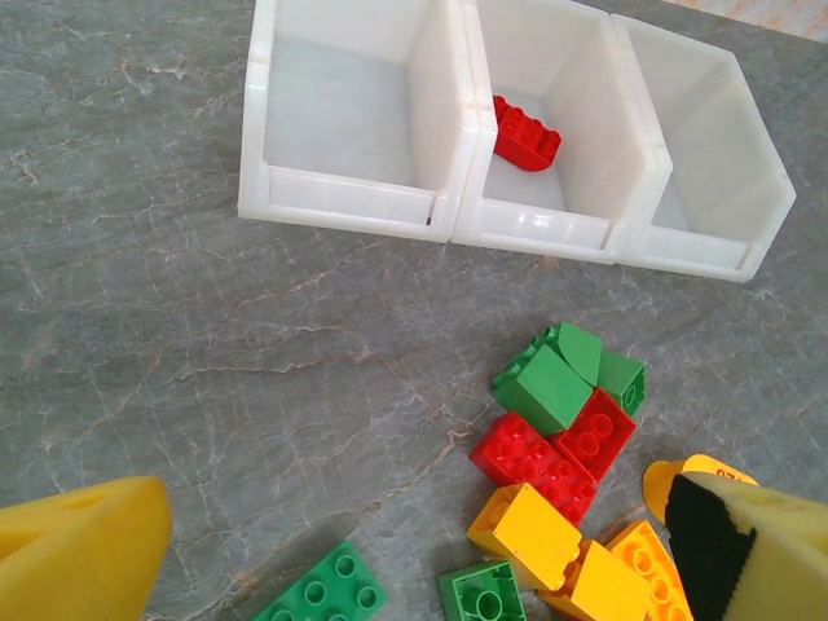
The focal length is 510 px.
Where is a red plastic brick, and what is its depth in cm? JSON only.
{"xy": [524, 142], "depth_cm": 36.4}
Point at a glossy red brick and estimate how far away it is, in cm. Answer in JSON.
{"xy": [602, 427], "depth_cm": 29.1}
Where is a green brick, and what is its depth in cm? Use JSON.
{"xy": [481, 591], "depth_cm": 23.4}
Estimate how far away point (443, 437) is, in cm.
28.1
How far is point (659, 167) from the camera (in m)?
0.311
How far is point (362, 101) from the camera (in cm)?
36.0
